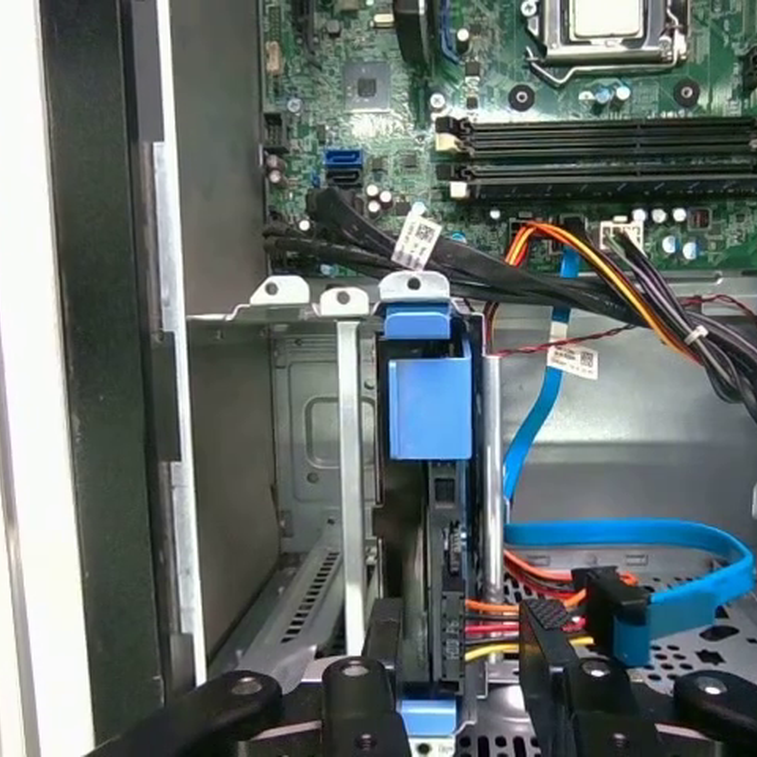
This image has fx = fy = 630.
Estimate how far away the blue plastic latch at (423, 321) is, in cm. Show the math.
Real size ≈ 1.6 cm
Edges: (385, 321), (450, 321)
Size in the image = 450 - 385 = 65 px
Distance = focal length × real size / size in the image = 630 × 1.6 / 65 = 15.5 cm
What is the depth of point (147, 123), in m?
0.14
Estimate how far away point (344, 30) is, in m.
0.29
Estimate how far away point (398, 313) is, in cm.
15.5
